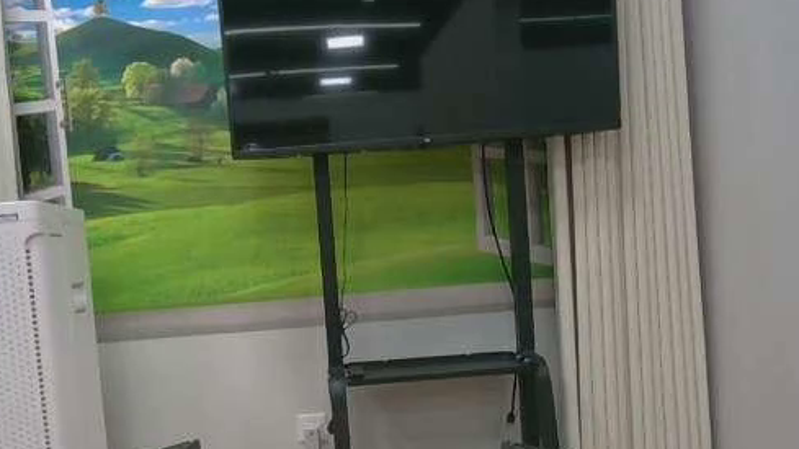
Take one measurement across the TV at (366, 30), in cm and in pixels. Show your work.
Actual size ~ 95.9 cm
Endpoints: (223, 40), (614, 14)
Apparent size = sqrt((614 - 223)**2 + (40 - 14)**2) = 392 px
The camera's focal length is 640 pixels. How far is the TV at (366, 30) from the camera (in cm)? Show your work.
Depth = focal length * actual size / apparent size = 640 * 95.9 / 392 = 156.6 cm
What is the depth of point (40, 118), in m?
1.862
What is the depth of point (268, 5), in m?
1.544
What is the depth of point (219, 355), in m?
1.900
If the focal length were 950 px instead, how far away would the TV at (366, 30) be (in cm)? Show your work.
Depth = focal length * actual size / apparent size = 950 * 95.9 / 392 = 232.4 cm
